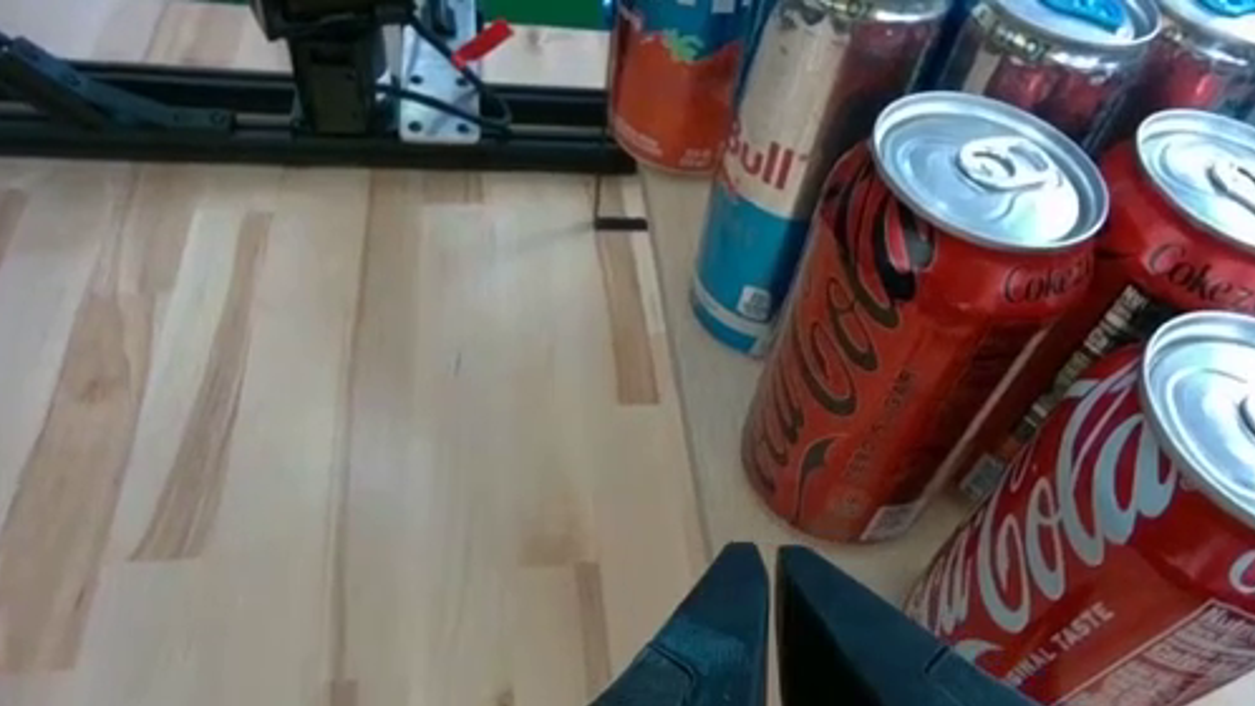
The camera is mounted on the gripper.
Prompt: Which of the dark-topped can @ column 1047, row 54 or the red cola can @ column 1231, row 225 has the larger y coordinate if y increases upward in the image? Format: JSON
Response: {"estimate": "the dark-topped can"}

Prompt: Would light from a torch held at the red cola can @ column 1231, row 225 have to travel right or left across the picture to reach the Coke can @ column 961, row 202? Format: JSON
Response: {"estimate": "left"}

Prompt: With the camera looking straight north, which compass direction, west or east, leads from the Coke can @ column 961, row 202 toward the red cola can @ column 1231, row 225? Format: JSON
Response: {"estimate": "east"}

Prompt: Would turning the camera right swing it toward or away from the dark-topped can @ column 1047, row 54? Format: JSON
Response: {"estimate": "toward"}

